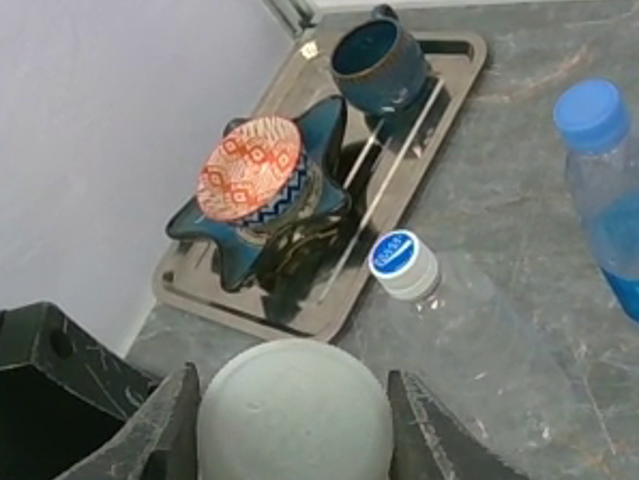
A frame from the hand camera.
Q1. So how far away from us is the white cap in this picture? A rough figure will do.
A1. 17 inches

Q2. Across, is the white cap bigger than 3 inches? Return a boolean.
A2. false

